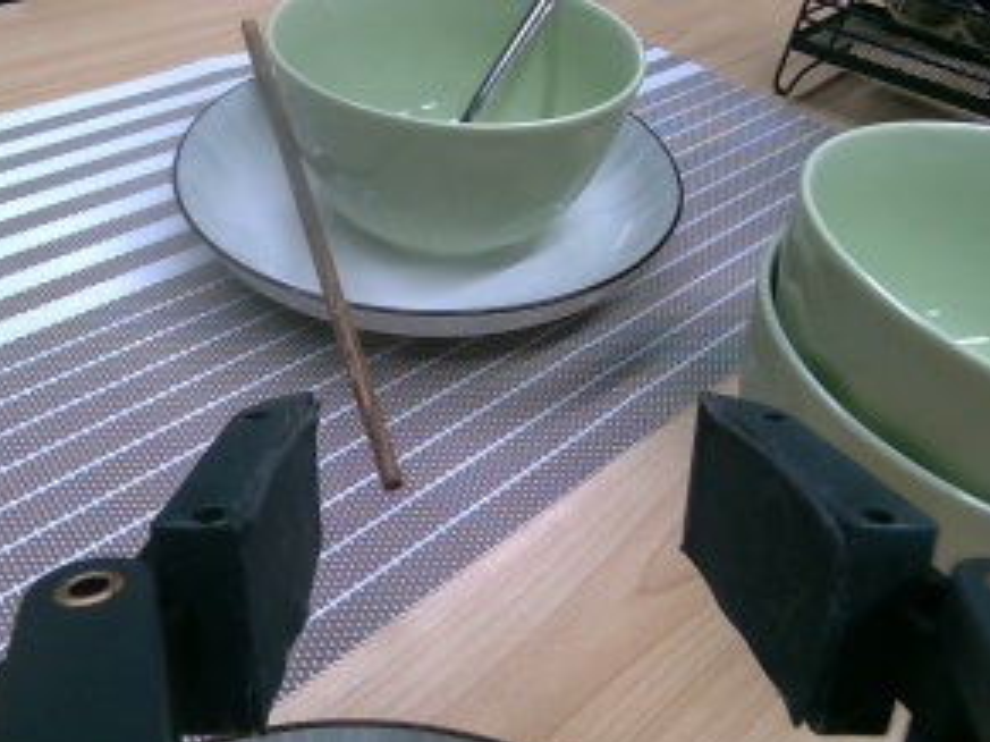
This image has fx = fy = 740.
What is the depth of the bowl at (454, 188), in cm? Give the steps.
Physical size ≈ 11.1 cm
Edge pixels: (294, 127), (617, 127)
Size in pixels = 617 - 294 = 323 px
Depth = focal length · physical size / size in pixels = 740 · 11.1 / 323 = 25.4 cm
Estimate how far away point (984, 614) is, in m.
0.060
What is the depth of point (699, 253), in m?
0.311
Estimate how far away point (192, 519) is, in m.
0.072
